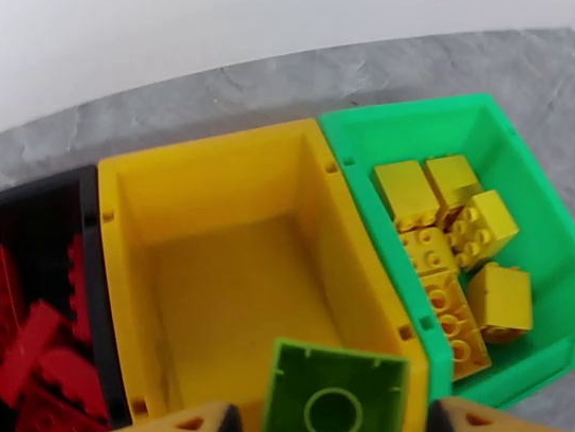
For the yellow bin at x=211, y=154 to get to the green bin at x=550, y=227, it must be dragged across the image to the right.
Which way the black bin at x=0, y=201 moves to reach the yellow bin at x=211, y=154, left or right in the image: right.
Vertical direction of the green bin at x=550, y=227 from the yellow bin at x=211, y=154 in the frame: down
